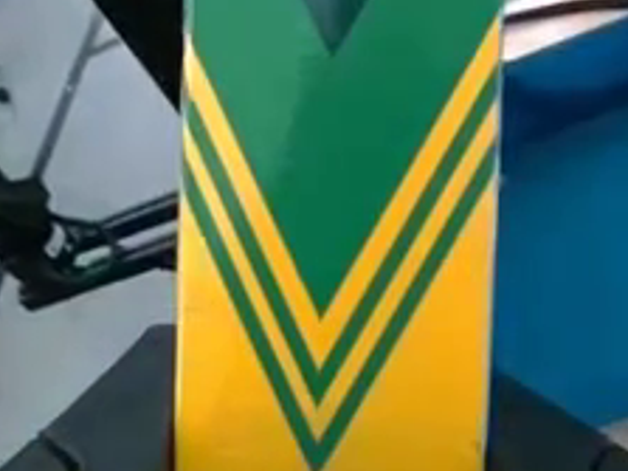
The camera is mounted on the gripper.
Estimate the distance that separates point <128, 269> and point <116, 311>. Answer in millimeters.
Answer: Approximately 1497 millimeters
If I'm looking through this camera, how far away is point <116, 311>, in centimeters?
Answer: Approximately 227.3 centimeters
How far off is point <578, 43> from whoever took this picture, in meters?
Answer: Approximately 0.630 meters
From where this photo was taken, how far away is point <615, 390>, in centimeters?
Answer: Approximately 48.5 centimeters
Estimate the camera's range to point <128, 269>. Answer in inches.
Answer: Approximately 32.3 inches
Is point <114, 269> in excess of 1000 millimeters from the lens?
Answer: No
